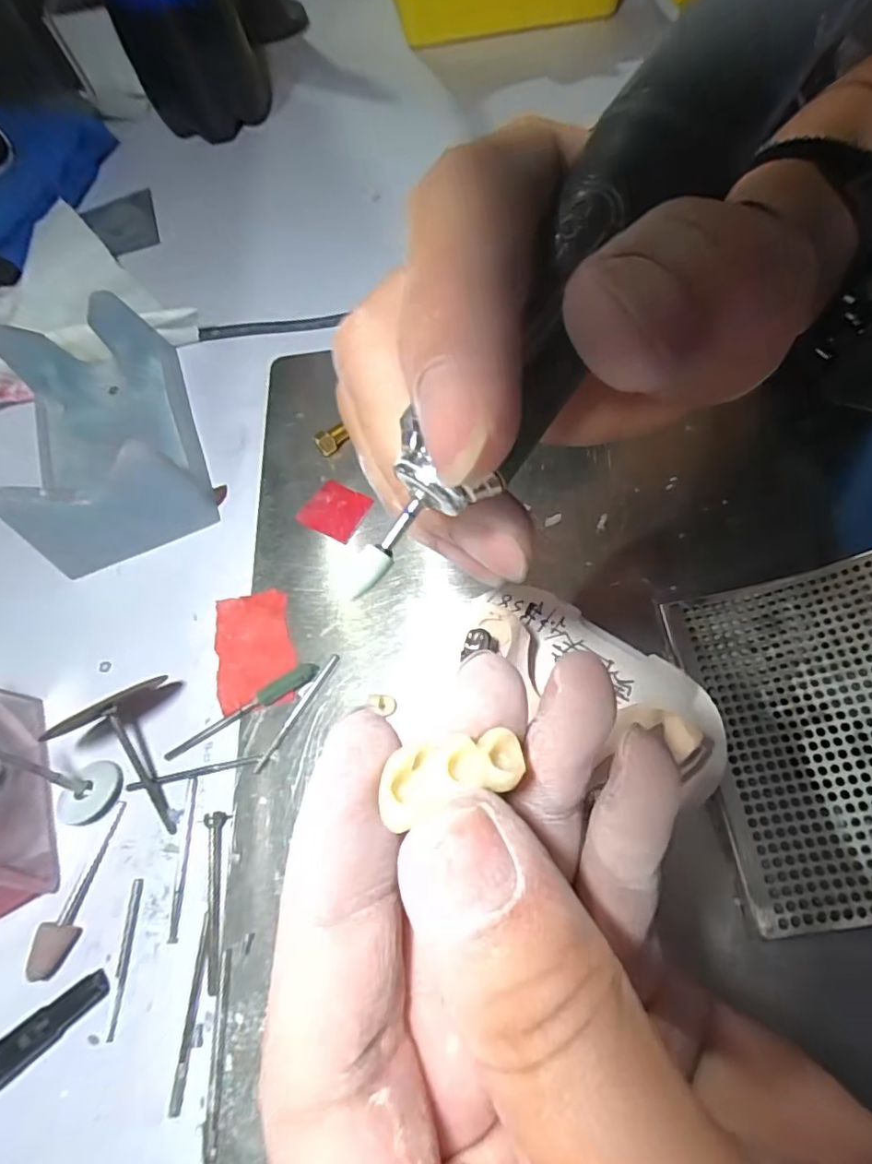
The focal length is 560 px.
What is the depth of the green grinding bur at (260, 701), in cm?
19.1
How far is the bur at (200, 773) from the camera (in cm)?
18.4
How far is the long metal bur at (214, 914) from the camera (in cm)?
16.7
